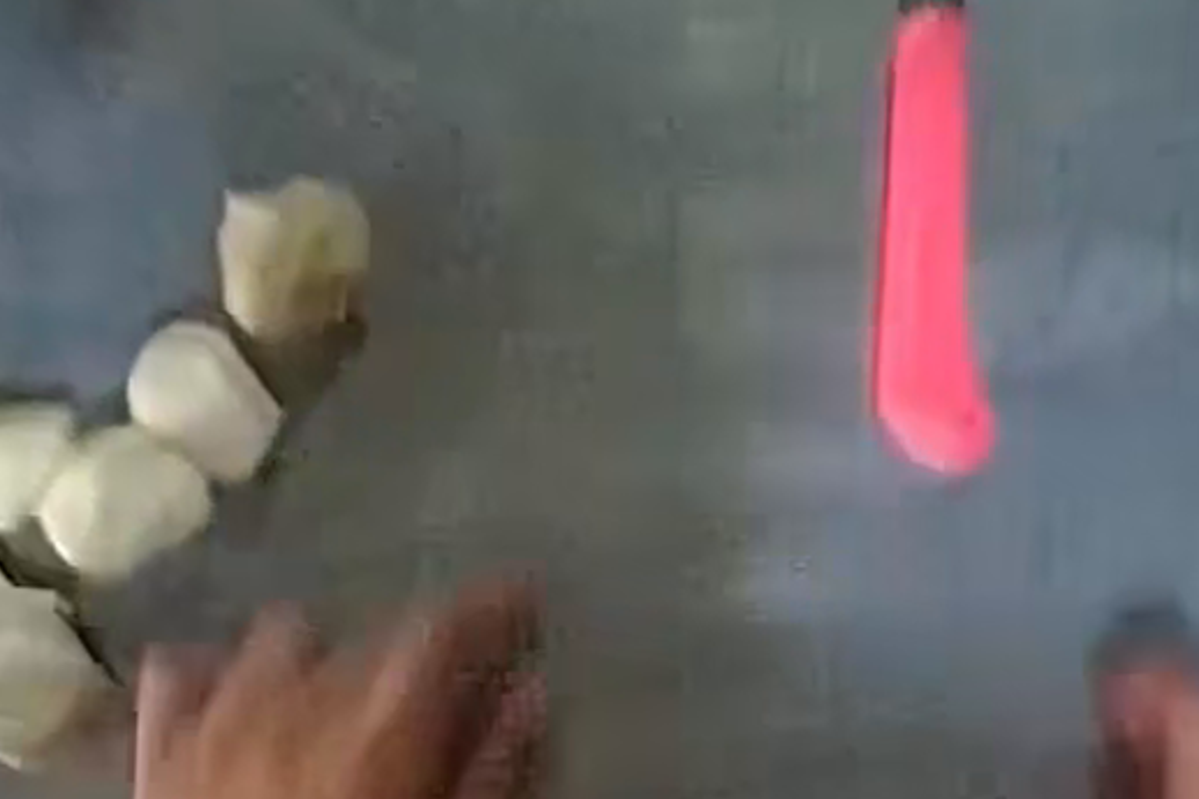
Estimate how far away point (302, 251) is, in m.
0.468
